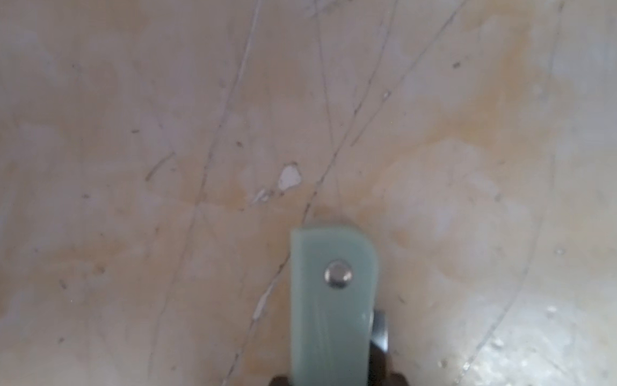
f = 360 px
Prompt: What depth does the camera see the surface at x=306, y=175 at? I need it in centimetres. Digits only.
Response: 9.6

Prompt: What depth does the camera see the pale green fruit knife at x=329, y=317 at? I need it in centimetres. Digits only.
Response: 8.7

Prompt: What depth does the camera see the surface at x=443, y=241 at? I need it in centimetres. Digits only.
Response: 9.3

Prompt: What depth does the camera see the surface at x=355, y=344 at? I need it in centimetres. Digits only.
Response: 8.7

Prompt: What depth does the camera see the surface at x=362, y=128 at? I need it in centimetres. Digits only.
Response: 9.4

